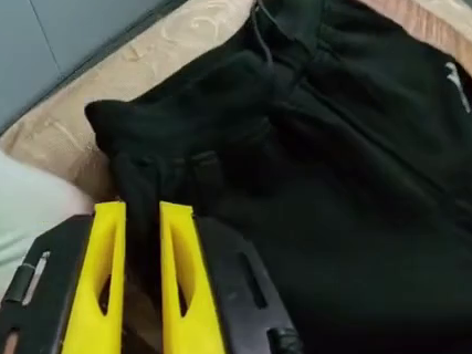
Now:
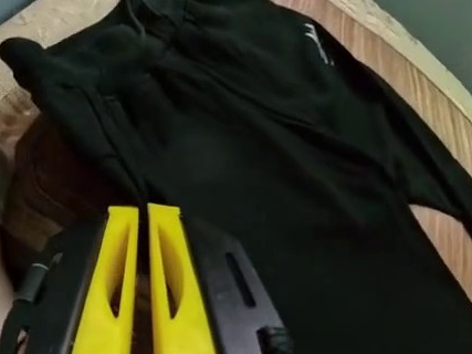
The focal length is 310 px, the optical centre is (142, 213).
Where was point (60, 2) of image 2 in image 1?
[177, 33]
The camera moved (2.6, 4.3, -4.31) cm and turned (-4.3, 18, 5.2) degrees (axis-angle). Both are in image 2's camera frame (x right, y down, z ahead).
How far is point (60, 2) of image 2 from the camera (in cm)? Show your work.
Match in image 1: (177, 33)
Lens distortion: too large to triangulate
Estimated depth: about 30.1 cm
